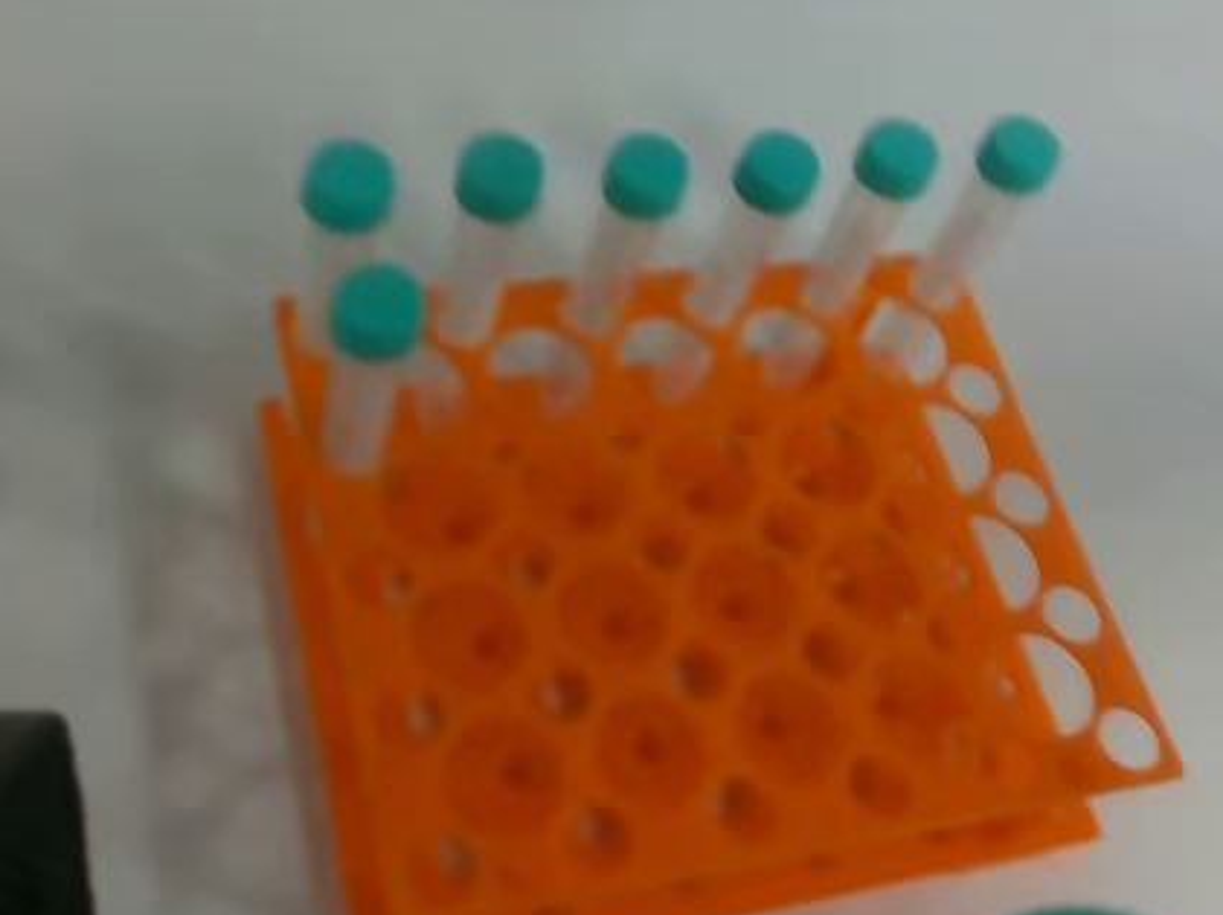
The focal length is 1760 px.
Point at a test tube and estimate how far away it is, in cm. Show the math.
Position in the image: (376, 309)
Edges: (331, 367), (403, 372)
Apparent size = √((403 − 331)² + (372 − 367)²) = 72 px
Actual size ≈ 1.6 cm
Depth = focal length × actual size ÷ apparent size = 1760 × 1.6 ÷ 72 = 39.1 cm
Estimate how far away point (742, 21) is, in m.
0.670
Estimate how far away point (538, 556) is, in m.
0.453
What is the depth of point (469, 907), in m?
0.382
